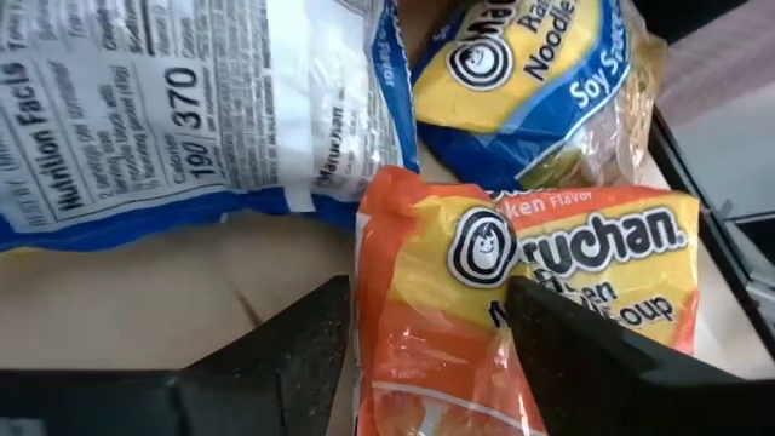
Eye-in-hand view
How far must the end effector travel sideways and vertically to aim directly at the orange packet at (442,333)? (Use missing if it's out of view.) 0.003 m right / 0.007 m down.
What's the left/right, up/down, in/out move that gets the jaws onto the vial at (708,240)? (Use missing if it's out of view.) missing
